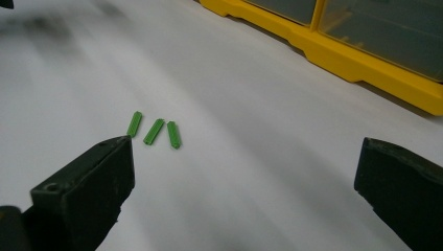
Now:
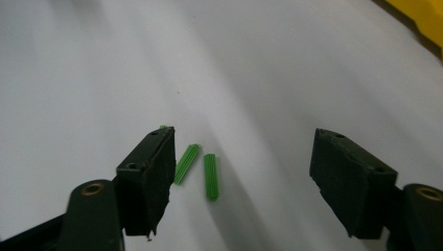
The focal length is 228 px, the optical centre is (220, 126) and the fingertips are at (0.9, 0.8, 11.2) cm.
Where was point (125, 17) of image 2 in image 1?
[101, 55]
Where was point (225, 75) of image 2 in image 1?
[178, 81]
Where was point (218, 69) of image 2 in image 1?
[173, 78]
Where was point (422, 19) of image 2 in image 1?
[289, 37]
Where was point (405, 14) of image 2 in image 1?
[281, 36]
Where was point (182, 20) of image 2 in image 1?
[144, 55]
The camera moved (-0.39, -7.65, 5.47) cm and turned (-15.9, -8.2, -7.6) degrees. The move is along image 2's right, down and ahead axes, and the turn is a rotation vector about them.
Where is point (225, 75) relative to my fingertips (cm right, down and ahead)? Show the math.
Match in image 1: (178, 81)
Lens distortion: small
Without the rotation = (178, 81) rotated by (15.9, 8.2, 7.6) degrees = (220, 7)
Parallax in y = 7 − 75 = -68 px
Pixels from centre = 7 − 126 = -119 px
Depth = (focal length × move down − pixels from centre × move ahead) ÷ parallax = (228 × (-7.65) − (-119) × 5.47) ÷ (-68) = (-1744.2 − (-650.93)) ÷ (-68) = -1093.27 ÷ (-68) = 16.1 cm
Right of the camera = (x − centre x) × depth ÷ focal length = (225 − 220) × 16.1 ÷ 228 = 0.4 cm
Down from the camera = (y − centre y) × depth ÷ focal length = (75 − 126) × 16.1 ÷ 228 = -3.6 cm
From the fingertips = (right, down, depth) − fingertips = (0.4, -3.6, 16.1) − (0.9, 0.8, 11.2) = (-0.5, -4.4, 4.9) cm
Would closing now pinch that exact spot? no
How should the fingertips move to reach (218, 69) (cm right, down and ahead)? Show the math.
Match in image 1: (173, 78)
Lens distortion: small
Without the rotation = (173, 78) rotated by (15.9, 8.2, 7.6) degrees = (215, 3)
Parallax in y = 3 − 69 = -66 px
Pixels from centre = 3 − 126 = -123 px
Depth = (focal length × move down − pixels from centre × move ahead) ÷ parallax = (228 × (-7.65) − (-123) × 5.47) ÷ (-66) = (-1744.2 − (-672.81)) ÷ (-66) = -1071.39 ÷ (-66) = 16.2 cm
Right of the camera = (x − centre x) × depth ÷ focal length = (218 − 220) × 16.2 ÷ 228 = -0.1 cm
Down from the camera = (y − centre y) × depth ÷ focal length = (69 − 126) × 16.2 ÷ 228 = -4.0 cm
From the fingertips = (right, down, depth) − fingertips = (-0.1, -4.0, 16.2) − (0.9, 0.8, 11.2) = (-1.0, -4.8, 5.0) cm
Would closing now pinch that exact spot? no
